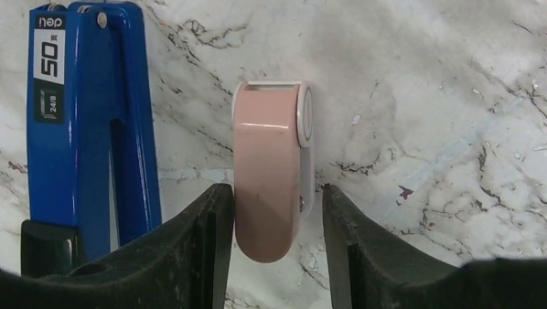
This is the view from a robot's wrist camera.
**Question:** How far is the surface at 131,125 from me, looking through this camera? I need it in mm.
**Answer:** 181 millimeters

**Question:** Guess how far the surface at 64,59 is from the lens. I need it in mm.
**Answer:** 145 millimeters

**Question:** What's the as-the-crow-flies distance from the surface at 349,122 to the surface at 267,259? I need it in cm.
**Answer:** 6.4 centimeters

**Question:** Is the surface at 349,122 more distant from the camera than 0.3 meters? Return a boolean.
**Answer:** false

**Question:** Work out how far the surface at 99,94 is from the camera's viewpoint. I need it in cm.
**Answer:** 15.6 centimeters

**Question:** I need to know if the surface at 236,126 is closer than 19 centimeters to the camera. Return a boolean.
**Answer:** true

